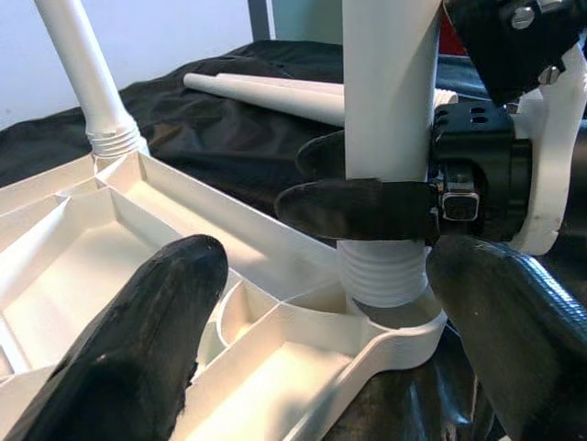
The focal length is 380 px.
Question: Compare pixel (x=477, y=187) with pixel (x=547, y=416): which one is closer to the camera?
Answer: Pixel (x=547, y=416).

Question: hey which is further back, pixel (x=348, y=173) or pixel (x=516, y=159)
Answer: Pixel (x=348, y=173).

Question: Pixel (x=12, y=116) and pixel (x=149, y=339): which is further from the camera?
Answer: Pixel (x=12, y=116).

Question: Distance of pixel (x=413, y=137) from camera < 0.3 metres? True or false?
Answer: True.

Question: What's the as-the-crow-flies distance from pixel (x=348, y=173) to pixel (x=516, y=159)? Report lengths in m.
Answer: 0.065 metres.

